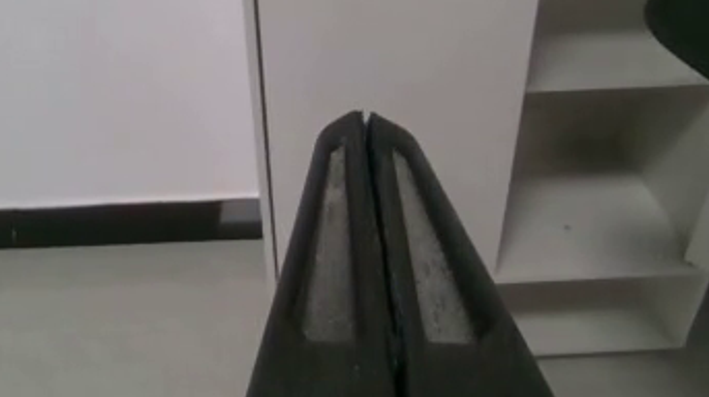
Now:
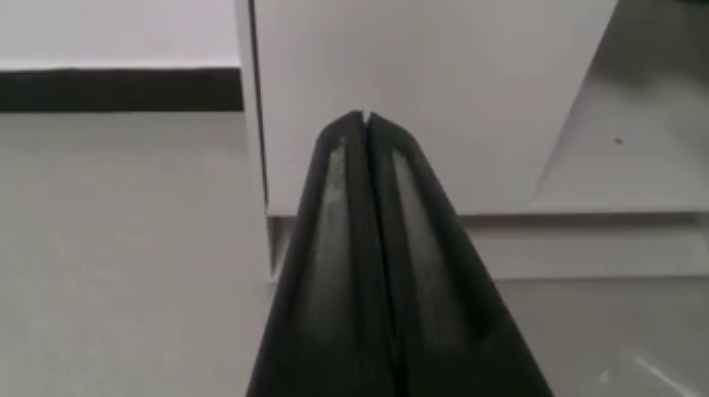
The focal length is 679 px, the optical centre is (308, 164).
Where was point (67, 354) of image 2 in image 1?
out of view
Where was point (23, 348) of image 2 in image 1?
out of view
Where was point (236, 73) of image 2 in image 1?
[249, 203]
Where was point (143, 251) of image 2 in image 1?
[171, 351]
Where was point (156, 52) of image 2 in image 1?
[183, 187]
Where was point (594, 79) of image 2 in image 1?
[539, 186]
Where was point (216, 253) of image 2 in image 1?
[234, 350]
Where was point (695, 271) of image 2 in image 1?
[654, 348]
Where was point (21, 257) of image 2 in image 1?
[64, 360]
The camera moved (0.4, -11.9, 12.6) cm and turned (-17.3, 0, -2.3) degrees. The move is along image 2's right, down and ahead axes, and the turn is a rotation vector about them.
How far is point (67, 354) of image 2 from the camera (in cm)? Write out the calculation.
Same point in image 1: out of view, so can't triangulate
Estimated depth ≈ 61.6 cm
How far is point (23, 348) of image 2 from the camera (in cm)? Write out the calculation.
Same point in image 1: out of view, so can't triangulate
Estimated depth ≈ 61.8 cm
